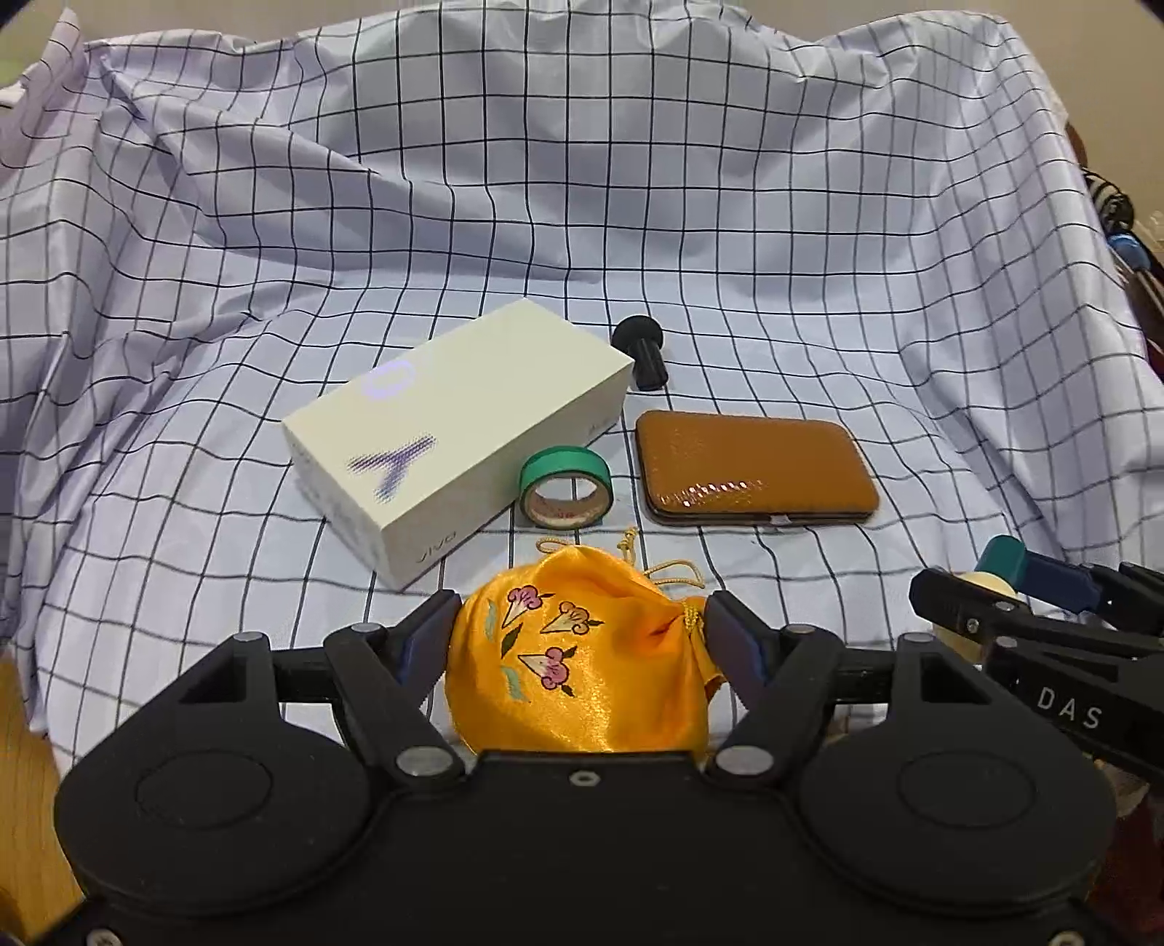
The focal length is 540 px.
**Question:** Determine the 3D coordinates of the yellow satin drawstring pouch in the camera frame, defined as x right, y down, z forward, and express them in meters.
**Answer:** (-0.005, 0.042, 0.122)

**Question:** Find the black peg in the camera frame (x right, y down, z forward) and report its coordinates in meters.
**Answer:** (0.035, -0.098, 0.376)

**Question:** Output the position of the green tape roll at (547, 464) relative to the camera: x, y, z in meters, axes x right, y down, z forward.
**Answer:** (-0.019, -0.005, 0.259)

